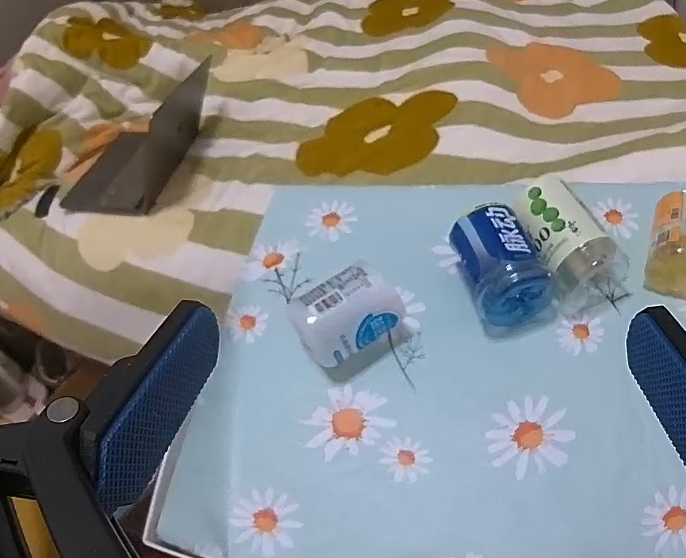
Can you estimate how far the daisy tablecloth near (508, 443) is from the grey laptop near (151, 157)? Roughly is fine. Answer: 71 centimeters
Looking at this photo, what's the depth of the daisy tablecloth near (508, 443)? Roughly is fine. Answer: 33 centimeters
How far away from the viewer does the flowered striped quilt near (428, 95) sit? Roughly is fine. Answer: 87 centimeters
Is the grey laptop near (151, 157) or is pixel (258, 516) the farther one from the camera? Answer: the grey laptop near (151, 157)
